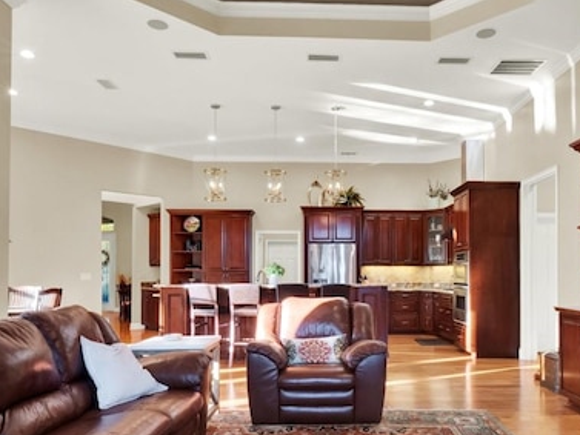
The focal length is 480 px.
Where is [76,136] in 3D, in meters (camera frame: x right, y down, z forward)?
(-3.58, -1.33, 8.68)

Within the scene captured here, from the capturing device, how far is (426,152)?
9430 millimetres

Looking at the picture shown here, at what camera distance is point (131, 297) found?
1087 cm

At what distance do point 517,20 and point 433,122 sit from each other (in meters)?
2.97

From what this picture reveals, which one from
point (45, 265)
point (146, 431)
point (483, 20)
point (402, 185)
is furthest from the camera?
point (402, 185)

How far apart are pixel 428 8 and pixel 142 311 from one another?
8.18 meters

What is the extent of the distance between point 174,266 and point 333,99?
5019 mm

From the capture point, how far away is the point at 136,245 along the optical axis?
11.0 m

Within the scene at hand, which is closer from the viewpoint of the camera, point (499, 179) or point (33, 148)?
point (499, 179)

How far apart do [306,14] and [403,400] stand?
12.4ft

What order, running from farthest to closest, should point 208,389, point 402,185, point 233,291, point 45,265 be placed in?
1. point 402,185
2. point 45,265
3. point 233,291
4. point 208,389

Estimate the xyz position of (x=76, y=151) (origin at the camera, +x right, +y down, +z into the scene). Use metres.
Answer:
(-3.61, -1.08, 8.70)

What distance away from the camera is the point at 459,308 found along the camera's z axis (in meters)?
7.07

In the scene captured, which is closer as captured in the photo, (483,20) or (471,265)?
(483,20)

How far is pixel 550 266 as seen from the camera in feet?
20.3

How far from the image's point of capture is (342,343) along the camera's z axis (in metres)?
3.99

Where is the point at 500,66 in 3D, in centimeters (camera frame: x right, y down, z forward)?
(235, -165, 533)

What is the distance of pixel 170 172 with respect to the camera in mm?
9893

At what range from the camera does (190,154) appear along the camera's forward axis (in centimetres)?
990

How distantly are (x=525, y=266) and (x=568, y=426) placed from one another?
3.10 m

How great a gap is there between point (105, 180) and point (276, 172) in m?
3.66

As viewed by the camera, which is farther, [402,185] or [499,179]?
[402,185]

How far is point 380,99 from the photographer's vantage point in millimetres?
6486
